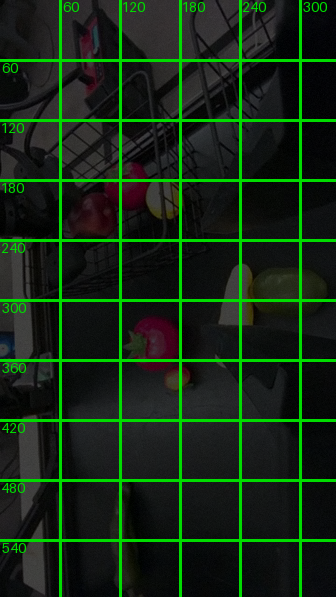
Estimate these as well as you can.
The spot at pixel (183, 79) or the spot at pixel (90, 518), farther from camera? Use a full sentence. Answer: Out of the spot at pixel (183, 79) and the spot at pixel (90, 518), the one further from the camera is the spot at pixel (183, 79).
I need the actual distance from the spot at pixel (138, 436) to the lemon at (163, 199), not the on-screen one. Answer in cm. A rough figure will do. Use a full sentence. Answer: The real-world distance between the spot at pixel (138, 436) and the lemon at (163, 199) is approximately 34 cm.
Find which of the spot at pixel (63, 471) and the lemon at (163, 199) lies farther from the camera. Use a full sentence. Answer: Out of the spot at pixel (63, 471) and the lemon at (163, 199), the one further from the camera is the spot at pixel (63, 471).
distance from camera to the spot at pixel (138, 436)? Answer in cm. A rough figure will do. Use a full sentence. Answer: The depth of the spot at pixel (138, 436) is 46 cm.
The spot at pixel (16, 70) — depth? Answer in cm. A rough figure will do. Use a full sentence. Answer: The range from the camera to the spot at pixel (16, 70) is 261 cm.
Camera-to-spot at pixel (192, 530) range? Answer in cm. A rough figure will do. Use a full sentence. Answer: The spot at pixel (192, 530) has a depth from the camera of 38 cm.
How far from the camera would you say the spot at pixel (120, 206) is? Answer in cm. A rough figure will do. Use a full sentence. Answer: The depth of the spot at pixel (120, 206) is 45 cm.
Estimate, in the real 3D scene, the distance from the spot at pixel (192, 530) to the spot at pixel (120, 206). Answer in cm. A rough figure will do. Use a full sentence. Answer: In the real scene, the spot at pixel (192, 530) and the spot at pixel (120, 206) are separated by 45 cm, point to point.
